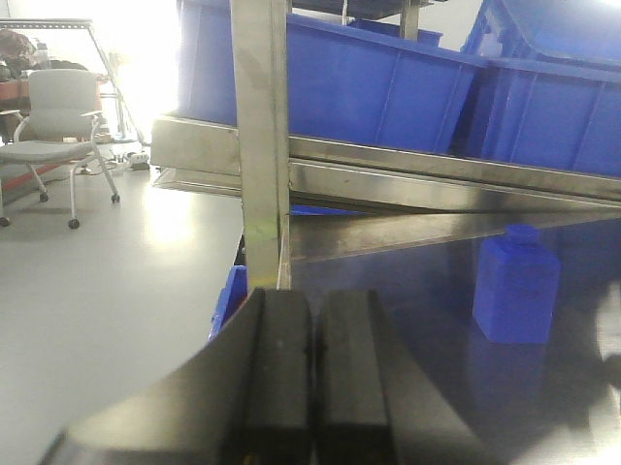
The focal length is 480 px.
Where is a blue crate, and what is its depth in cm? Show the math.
Position in the image: (548, 115)
Opposite edges: (543, 165), (556, 65)
Apparent size = sqrt((556 - 543)^2 + (165 - 65)^2) = 101 px
Physical size: about 14.6 cm
Distance = focal length * physical size / apparent size = 480 * 14.6 / 101 = 69.4 cm
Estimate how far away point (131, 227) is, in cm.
269.9
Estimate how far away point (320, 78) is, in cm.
71.0
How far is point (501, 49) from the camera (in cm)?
77.7
